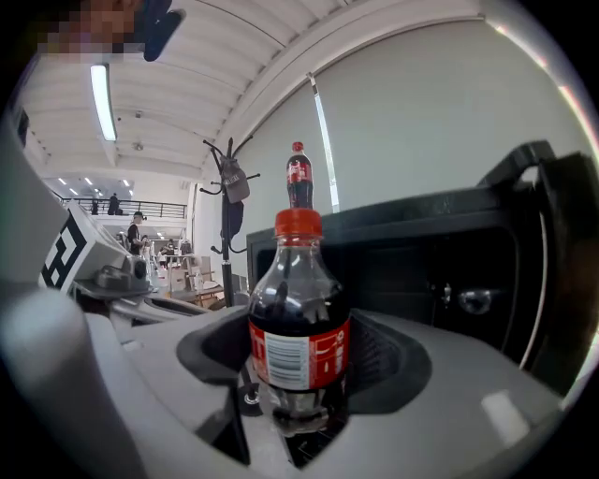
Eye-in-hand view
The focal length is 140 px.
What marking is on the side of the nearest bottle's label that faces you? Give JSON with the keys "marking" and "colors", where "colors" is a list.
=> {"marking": "barcode", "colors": ["black", "white"]}
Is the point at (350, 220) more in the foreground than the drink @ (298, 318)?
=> No
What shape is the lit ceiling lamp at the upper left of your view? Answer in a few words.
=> A long, thin strip
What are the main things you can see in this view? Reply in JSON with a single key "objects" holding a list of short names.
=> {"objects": ["cola bottles", "black gripper pads", "coat stand", "cap", "black container", "pale blinds", "ceiling light", "person", "railing"]}
